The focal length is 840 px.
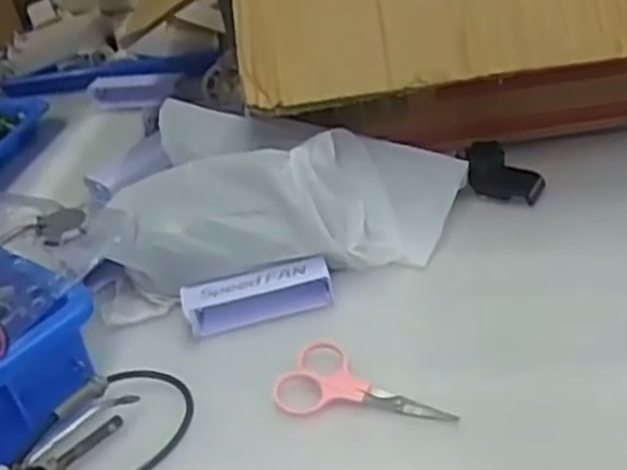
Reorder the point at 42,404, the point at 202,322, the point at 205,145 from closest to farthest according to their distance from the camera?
1. the point at 42,404
2. the point at 202,322
3. the point at 205,145

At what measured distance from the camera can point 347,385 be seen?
51.1cm

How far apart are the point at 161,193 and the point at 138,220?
28 millimetres

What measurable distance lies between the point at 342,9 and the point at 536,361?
0.982 ft

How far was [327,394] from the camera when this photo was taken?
507 millimetres

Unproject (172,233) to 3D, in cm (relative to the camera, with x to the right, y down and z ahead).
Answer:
(-9.4, -0.1, 57.2)

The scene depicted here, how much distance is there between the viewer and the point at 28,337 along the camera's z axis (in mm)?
486

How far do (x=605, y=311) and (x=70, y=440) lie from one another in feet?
1.109

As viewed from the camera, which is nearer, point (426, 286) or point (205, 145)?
point (426, 286)

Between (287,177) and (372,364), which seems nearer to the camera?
(372,364)

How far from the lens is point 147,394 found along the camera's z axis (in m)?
0.528

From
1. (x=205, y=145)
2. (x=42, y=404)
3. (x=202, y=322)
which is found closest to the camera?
(x=42, y=404)

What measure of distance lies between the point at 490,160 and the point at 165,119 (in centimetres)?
25.7

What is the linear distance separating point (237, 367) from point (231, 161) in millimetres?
148

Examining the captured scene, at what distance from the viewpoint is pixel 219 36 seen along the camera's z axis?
0.904 meters

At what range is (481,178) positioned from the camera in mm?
651

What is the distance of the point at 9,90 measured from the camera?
3.087 ft

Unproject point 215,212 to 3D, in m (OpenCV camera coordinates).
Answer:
(-0.066, -0.016, 0.578)

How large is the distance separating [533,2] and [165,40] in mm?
410

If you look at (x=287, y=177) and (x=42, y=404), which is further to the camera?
(x=287, y=177)

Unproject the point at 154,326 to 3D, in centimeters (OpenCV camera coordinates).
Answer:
(-11.0, 6.4, 59.3)

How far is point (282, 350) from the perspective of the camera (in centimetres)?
54.5

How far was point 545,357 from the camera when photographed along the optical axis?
504mm
